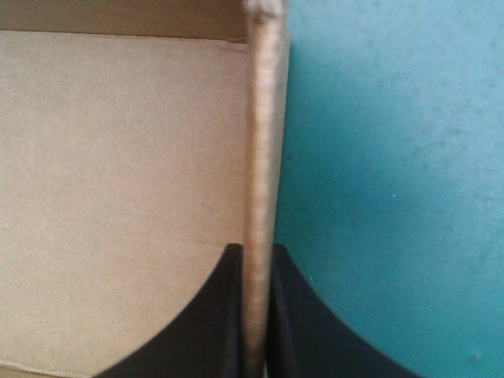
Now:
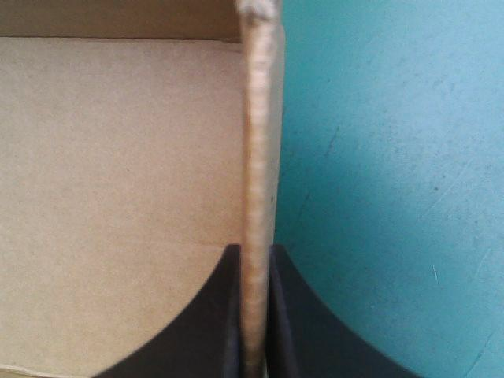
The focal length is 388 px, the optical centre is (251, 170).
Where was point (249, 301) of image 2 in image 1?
moved
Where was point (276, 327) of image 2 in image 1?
on the gripper
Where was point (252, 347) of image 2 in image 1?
moved
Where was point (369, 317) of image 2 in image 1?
hidden
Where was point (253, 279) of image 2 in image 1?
moved
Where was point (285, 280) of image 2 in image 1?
on the gripper
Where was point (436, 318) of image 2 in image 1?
hidden
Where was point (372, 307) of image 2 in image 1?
hidden
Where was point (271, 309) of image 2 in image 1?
on the gripper
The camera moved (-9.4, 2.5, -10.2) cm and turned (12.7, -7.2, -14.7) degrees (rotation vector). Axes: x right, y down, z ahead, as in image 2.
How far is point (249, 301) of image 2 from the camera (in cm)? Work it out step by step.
Match in image 1: it moved, so can't triangulate
Depth ~ 8.9 cm
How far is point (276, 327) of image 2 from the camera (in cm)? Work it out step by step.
Match in image 1: it moves with the camera, so can't triangulate
Depth ~ 8.2 cm
